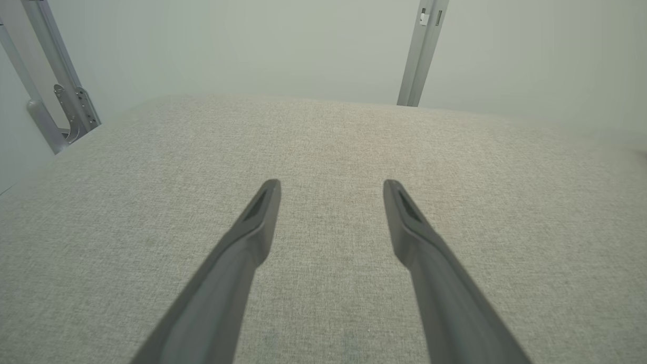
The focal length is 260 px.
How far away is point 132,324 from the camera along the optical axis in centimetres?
15.7

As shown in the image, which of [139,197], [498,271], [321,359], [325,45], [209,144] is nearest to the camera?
[321,359]

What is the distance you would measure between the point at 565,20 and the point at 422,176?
28.57 inches

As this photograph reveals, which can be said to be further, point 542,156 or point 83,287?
point 542,156

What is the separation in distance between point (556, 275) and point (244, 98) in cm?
44.2

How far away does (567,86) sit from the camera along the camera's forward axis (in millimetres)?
700

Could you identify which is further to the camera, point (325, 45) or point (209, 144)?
point (325, 45)

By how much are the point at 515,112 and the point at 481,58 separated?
0.224 m

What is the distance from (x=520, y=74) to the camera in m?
0.684

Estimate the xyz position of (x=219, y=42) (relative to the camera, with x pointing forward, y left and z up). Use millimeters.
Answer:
(666, 279, 375)

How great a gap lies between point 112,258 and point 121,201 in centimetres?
6.5

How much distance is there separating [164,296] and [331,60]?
2.195 feet

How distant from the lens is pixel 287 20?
0.623 meters

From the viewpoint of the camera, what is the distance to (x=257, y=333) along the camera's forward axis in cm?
15.8

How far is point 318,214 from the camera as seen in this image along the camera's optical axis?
0.740ft

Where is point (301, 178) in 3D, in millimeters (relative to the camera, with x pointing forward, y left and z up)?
(260, 22, 4)

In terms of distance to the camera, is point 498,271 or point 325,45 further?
point 325,45

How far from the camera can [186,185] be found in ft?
0.809

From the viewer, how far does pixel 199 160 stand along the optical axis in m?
0.277

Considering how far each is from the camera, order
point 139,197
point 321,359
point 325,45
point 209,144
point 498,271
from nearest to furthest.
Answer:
point 321,359, point 498,271, point 139,197, point 209,144, point 325,45

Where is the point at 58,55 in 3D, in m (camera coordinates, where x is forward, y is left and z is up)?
(0.680, 0.764, 0.364)

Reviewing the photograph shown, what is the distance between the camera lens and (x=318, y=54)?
2.206 ft

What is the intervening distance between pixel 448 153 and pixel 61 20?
3.330ft
